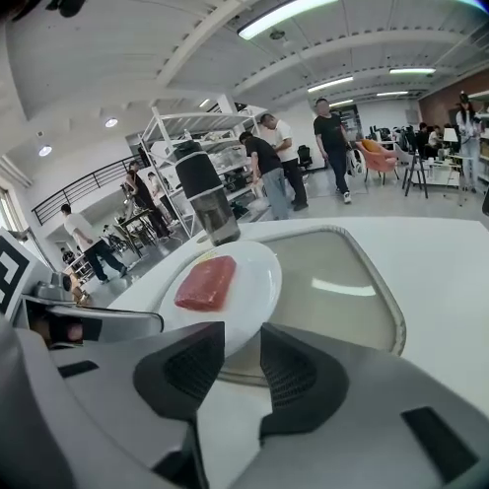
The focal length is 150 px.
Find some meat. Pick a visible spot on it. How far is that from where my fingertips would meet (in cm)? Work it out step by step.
Where the fingertips would meet: pixel (234, 320), depth ≈ 10.7 cm
Meat: pixel (206, 285), depth ≈ 14.2 cm
Ahead = object depth - fingertip depth = 14.2 - 10.7 = 3.5 cm
Right of the fingertips ≈ -3.0 cm
Down from the fingertips ≈ -1.9 cm
Straight-line distance = √(ahead² + right² + down²) = √(3.5² + (-3.0)² + (-1.9)²) = 5.0 cm
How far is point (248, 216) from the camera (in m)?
2.362
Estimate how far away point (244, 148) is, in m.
2.226
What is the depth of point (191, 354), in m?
0.069
